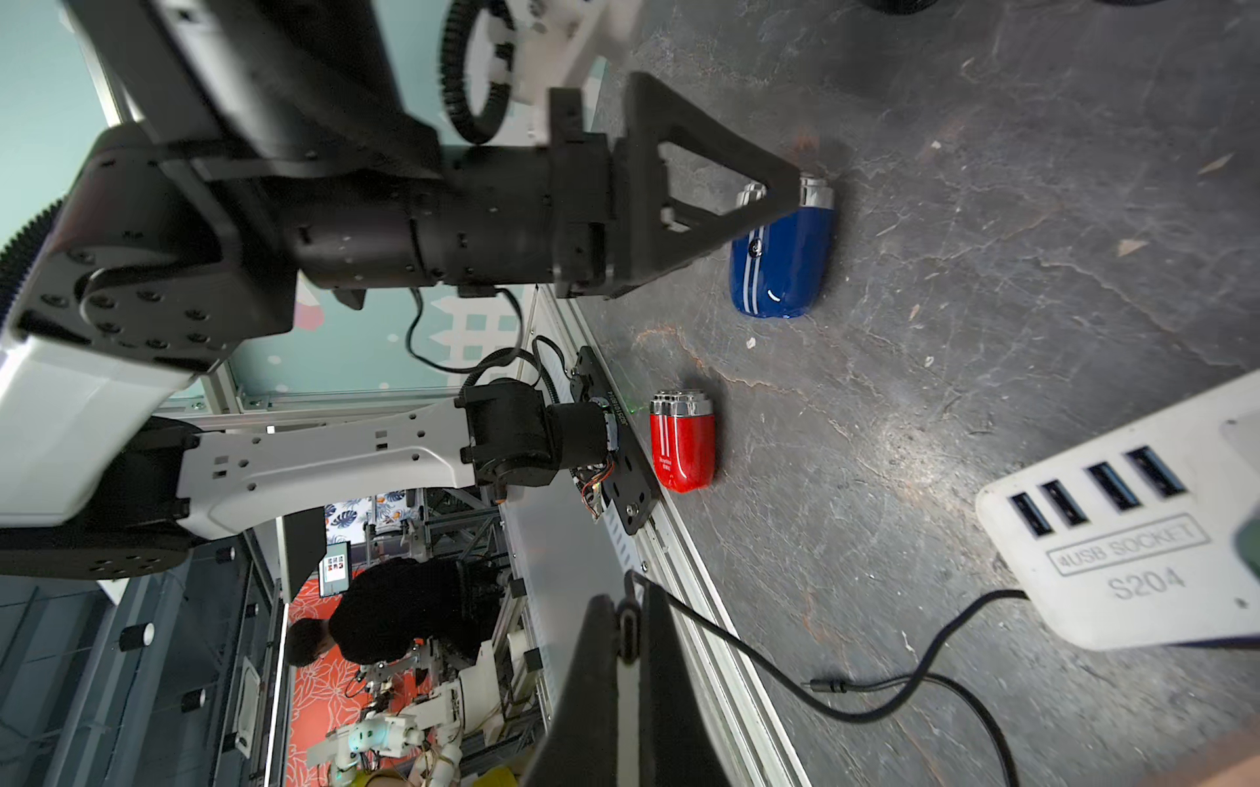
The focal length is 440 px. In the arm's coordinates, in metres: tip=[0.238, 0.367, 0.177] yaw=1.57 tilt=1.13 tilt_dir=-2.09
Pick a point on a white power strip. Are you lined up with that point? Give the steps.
White power strip: at (1122, 528)
Where the gripper would land if it went straight down: (995, 520)
Error right in the image ≈ 0.042 m
Error up in the image ≈ 0.013 m
Image right, in the arm's axes = (cos(yaw), sin(yaw)) = (cos(1.57), sin(1.57)) = (0.001, 1.000)
Image up, in the arm's axes = (-sin(yaw), cos(yaw)) = (-1.000, 0.001)
Move = error right * image right + error up * image up = 0.042 * (0.001, 1.000) + 0.013 * (-1.000, 0.001) = (-0.013, 0.042) m
Target = tip + move = (0.238, 0.367) + (-0.013, 0.042) = (0.225, 0.409) m
Length of the move = sqrt((-0.013)^2 + 0.042^2) = 0.044 m
Lined up (within 0.02 m)? 0.044 >= 0.02, so no
